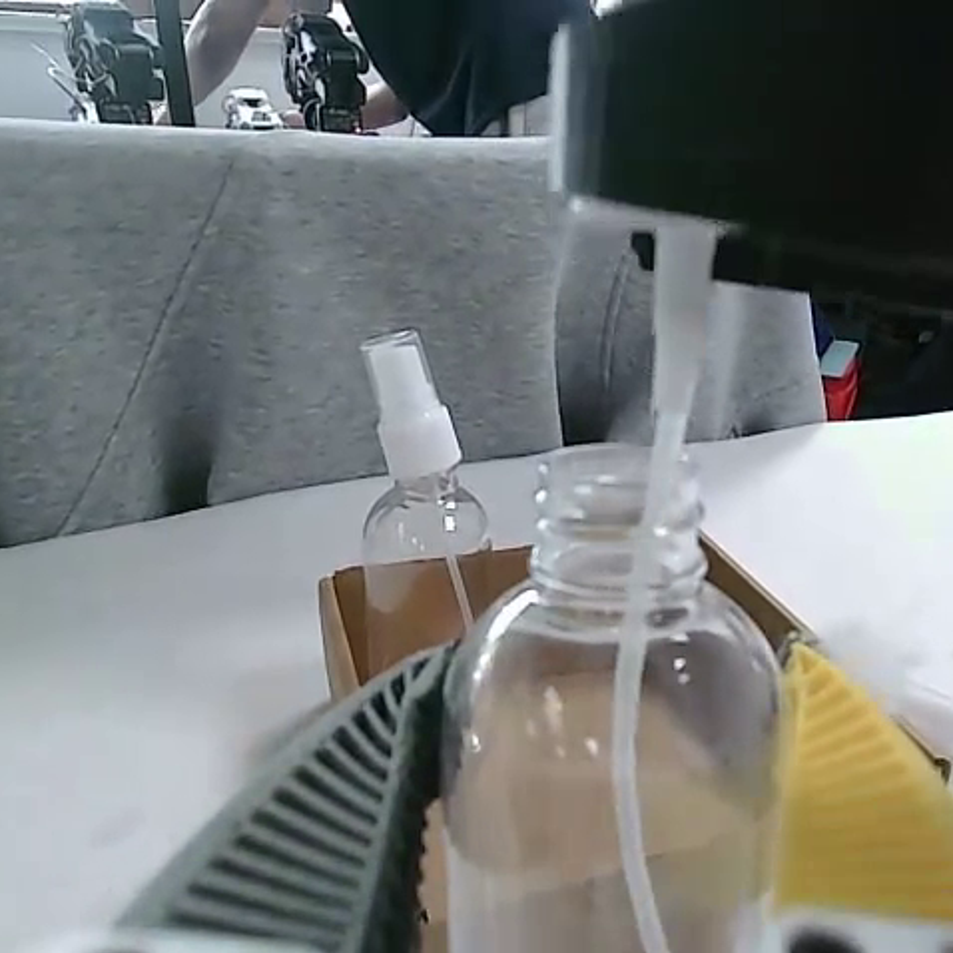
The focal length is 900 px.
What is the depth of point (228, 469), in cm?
49.6
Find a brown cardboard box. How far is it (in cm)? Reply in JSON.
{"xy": [343, 599], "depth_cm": 34.9}
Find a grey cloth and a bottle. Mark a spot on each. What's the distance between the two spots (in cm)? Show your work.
Grey cloth: at (152, 304), depth ≈ 44.8 cm
Bottle: at (529, 792), depth ≈ 10.0 cm
Gap in the image plane ≈ 23.4 cm
Depth gap = 44.8 − 10.0 = 34.8 cm
Straight-line distance = √(gap in the image plane² + depth gap²) = √(23.4² + 34.8²) = 41.9 cm
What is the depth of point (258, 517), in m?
0.48
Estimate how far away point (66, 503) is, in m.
0.48
